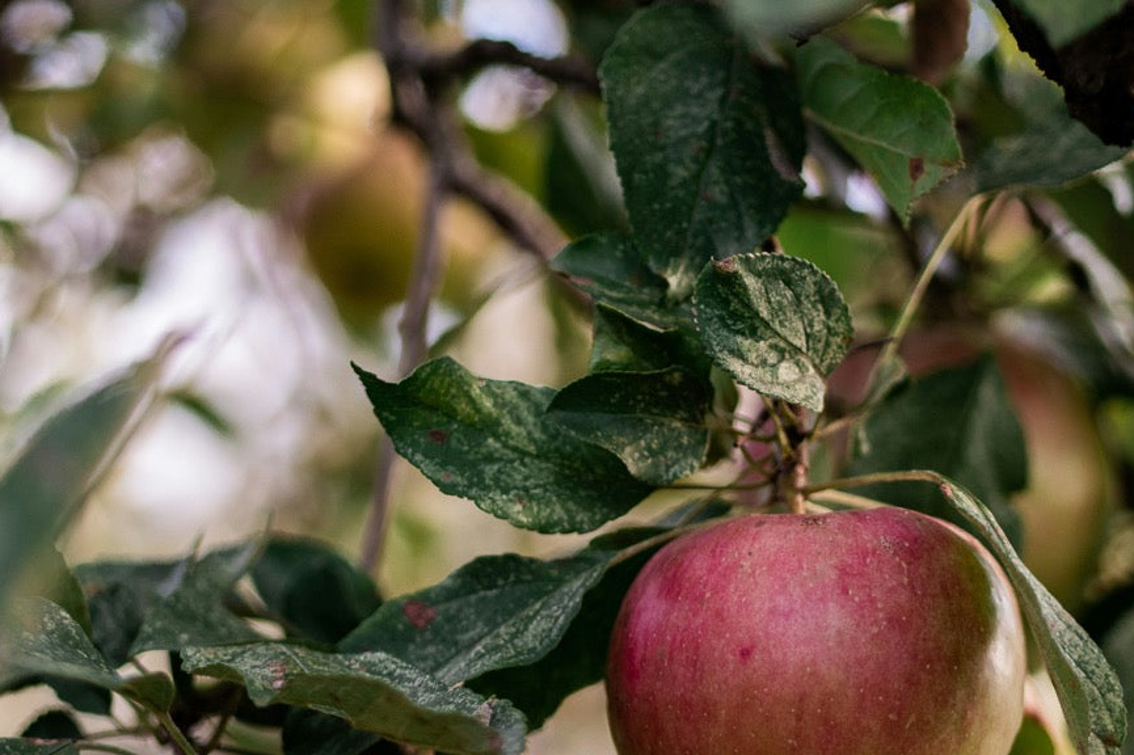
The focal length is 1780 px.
Q: Say the depth of the red apple at <818, 691>. Measure in cm.
A: 28.5 centimeters
Q: What's the spatial distance between the green leaf at <1059, 659> and the blurred apple at <1046, 431>, in cm?
A: 17.3 centimeters
